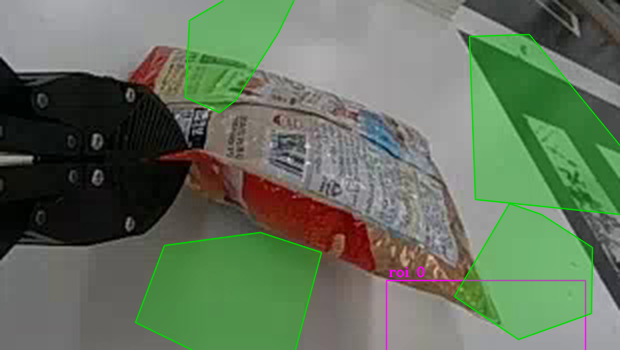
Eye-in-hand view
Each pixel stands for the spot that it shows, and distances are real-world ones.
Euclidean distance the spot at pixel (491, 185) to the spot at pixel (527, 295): 0.119 meters
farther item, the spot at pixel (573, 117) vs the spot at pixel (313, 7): the spot at pixel (573, 117)
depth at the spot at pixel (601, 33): 6.051 meters
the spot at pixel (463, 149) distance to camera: 0.452 meters
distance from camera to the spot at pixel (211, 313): 0.226 meters
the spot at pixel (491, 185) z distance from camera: 0.432 meters
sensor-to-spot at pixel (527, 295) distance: 0.352 meters
